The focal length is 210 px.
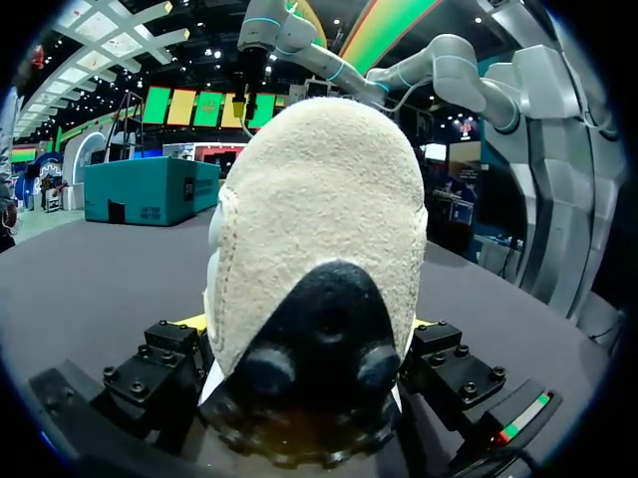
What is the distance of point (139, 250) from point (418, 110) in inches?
122.04

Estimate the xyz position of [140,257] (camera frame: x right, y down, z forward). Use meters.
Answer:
(-0.219, 0.024, 0.203)

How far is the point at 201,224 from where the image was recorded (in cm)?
40.5

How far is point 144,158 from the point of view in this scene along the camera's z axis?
0.982 ft

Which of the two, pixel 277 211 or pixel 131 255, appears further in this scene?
pixel 131 255

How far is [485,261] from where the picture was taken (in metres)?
0.858

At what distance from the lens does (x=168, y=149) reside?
4.090m

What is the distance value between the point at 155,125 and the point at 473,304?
20.411ft

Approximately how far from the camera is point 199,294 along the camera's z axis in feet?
0.533

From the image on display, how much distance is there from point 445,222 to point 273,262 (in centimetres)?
459.3

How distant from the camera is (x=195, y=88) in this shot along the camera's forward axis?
371.8 cm

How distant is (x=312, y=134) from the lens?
0.053 metres

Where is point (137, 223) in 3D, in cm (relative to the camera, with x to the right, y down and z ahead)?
(-36.9, -3.1, 33.2)

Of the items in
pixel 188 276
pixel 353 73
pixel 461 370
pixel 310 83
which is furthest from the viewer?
pixel 310 83

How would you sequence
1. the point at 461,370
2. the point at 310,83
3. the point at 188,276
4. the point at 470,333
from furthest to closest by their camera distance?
the point at 310,83
the point at 188,276
the point at 470,333
the point at 461,370

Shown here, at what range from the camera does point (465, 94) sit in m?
0.292

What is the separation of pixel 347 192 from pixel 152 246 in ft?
1.017

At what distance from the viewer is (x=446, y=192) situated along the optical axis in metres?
3.847

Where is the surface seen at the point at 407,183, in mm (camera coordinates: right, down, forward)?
(28, -16, 56)

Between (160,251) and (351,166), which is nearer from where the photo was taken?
(351,166)

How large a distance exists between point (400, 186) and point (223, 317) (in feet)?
0.204

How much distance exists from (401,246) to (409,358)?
0.054 m

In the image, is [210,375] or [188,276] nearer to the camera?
[210,375]
